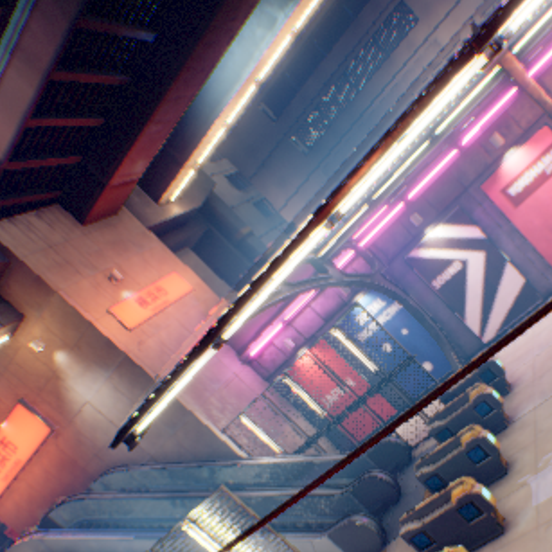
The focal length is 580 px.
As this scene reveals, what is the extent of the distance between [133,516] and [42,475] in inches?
262

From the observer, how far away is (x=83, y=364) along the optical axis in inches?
857

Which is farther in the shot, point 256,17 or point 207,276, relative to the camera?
point 207,276

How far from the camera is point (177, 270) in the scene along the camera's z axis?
25.9m

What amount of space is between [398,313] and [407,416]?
1879 cm

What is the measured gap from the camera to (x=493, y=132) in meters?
18.0

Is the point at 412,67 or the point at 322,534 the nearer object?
the point at 322,534

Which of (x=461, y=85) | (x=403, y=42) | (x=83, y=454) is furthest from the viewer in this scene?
(x=403, y=42)

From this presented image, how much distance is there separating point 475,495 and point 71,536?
13.6 m

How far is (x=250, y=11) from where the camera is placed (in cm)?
2122

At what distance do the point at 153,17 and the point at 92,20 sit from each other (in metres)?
2.82

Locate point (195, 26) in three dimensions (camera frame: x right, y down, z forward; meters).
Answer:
(-2.22, -7.51, 20.17)

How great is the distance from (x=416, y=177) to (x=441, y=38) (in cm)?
2157

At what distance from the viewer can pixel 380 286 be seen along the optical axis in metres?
18.6

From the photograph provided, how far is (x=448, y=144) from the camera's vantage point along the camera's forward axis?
60.8ft

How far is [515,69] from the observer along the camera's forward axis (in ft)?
38.4

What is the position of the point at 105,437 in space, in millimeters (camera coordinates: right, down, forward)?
(-6312, 6287, 22635)

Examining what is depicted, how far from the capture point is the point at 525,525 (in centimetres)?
981

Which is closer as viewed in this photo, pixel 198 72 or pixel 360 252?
pixel 360 252

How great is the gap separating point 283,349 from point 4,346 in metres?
10.0

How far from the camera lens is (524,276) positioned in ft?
61.9

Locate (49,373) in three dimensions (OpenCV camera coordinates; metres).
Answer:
(-8.03, 3.74, 22.51)

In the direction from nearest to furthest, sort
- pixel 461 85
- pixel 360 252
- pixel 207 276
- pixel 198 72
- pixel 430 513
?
1. pixel 461 85
2. pixel 430 513
3. pixel 360 252
4. pixel 198 72
5. pixel 207 276
